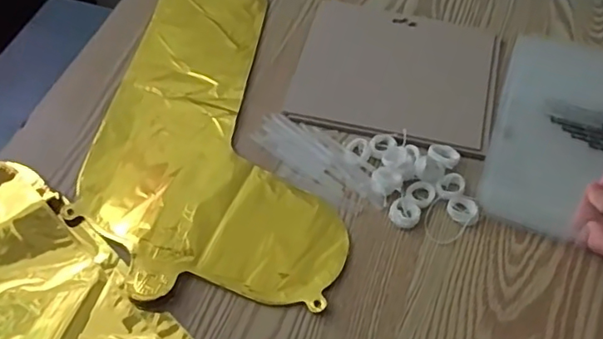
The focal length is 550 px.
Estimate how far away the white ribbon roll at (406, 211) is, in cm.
48.0
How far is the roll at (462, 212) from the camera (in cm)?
48.0
